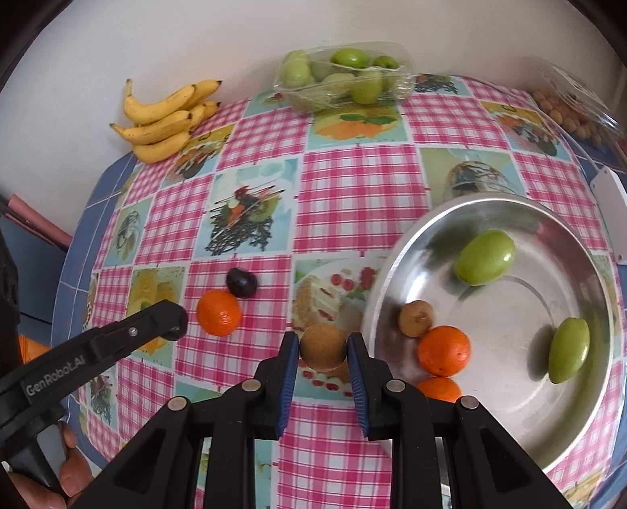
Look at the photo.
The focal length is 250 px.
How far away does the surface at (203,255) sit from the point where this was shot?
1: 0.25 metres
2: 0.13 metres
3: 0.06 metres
1
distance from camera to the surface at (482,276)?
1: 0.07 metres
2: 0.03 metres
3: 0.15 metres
3
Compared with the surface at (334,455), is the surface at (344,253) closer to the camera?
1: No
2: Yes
1
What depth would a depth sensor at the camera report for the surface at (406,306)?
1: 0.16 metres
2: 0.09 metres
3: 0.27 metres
1
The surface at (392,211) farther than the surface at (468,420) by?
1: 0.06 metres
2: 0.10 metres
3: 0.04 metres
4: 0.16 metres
4
